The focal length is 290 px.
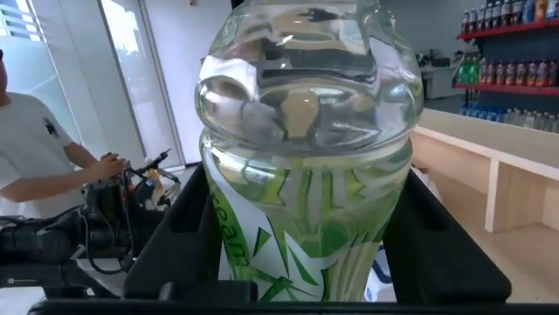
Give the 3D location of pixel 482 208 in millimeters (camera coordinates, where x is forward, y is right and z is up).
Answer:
(648, 454, -116)

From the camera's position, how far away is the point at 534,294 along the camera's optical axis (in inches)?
16.77

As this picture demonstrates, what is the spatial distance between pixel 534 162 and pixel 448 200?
0.273 meters

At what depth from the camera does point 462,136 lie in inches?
24.59

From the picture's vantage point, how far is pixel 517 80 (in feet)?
6.916

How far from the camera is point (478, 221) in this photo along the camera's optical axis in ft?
1.998

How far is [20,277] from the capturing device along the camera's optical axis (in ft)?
1.719

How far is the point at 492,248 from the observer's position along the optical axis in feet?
1.738

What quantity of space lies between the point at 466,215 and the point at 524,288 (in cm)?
21.3

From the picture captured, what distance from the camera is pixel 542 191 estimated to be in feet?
1.779

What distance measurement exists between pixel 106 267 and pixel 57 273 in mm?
108

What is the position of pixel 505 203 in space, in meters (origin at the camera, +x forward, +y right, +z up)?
(0.551, 0.428, -0.089)

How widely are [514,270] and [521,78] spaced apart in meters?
2.227

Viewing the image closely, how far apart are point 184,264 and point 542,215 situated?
2.380ft

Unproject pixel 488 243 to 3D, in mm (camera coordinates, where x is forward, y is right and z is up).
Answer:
(543, 391, -162)

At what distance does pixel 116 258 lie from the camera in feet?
1.612

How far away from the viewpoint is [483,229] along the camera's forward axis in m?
0.581

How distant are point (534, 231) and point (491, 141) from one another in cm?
18.5
